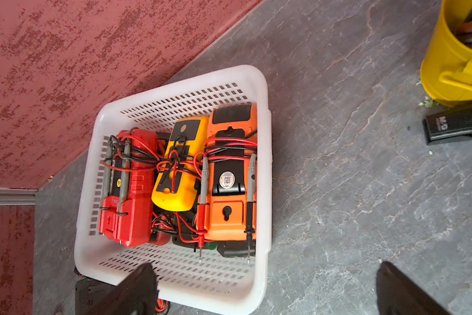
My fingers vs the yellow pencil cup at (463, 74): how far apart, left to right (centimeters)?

17.9 cm right

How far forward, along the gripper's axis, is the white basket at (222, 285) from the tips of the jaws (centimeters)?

Approx. 10.9 cm

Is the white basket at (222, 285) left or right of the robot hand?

Left

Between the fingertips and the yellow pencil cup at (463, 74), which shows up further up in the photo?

The yellow pencil cup at (463, 74)

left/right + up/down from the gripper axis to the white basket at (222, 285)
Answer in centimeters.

4.9 cm left, then 16.8 cm down

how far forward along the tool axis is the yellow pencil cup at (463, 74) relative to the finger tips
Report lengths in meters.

Approx. 0.149 m

